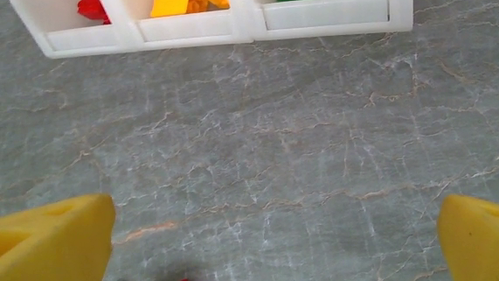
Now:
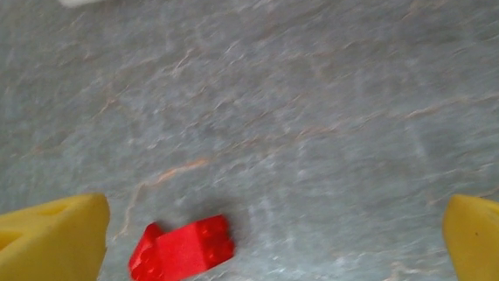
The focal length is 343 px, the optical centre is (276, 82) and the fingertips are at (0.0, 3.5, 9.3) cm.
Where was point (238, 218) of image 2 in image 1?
out of view
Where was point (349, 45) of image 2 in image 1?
[316, 126]
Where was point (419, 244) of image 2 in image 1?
out of view
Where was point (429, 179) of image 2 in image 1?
[379, 257]
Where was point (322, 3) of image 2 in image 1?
[294, 84]
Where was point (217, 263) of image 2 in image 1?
out of view
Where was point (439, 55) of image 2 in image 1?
[392, 144]
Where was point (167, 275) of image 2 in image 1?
out of view
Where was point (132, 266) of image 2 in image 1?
out of view
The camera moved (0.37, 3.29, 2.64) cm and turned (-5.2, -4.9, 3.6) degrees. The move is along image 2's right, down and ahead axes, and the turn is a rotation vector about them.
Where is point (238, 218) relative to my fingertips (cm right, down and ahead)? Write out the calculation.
Same point in image 1: out of view, so can't triangulate
Estimated depth ≈ 25.2 cm
Right of the camera = (x - centre x) · depth / focal length = (238 - 276) · 25.2 / 343 = -2.8 cm
Down from the camera = (y - centre y) · depth / focal length = (218 - 82) · 25.2 / 343 = 10.0 cm
Offset = (right, down, depth) - fingertips = (-2.8, 10.0, 25.2) - (0.0, 3.5, 9.3) = (-2.8, 6.5, 15.9) cm
Would the fingertips close on that exact spot? no
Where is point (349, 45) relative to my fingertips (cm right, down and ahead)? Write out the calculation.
Same point in image 1: (316, 126)
Lens distortion: small
With the camera's turn undone = (316, 126) rotated by (5.2, 4.9, -3.6) degrees = (347, 91)
Parallax in y = 91 - 45 = 46 px
Pixels from centre = 91 - 82 = 9 px
Depth = (focal length · move down - pixels from centre · move ahead) / parallax = (343 · 3.29 - 9 · 2.64) / 46 = (1128.47 - 23.76) / 46 = 1104.71 / 46 = 24.0 cm
Right of the camera = (x - centre x) · depth / focal length = (349 - 276) · 24.0 / 343 = 5.1 cm
Down from the camera = (y - centre y) · depth / focal length = (45 - 82) · 24.0 / 343 = -2.6 cm
Offset = (right, down, depth) - fingertips = (5.1, -2.6, 24.0) - (0.0, 3.5, 9.3) = (5.1, -6.1, 14.7) cm
Would the fingertips close on that exact spot? no
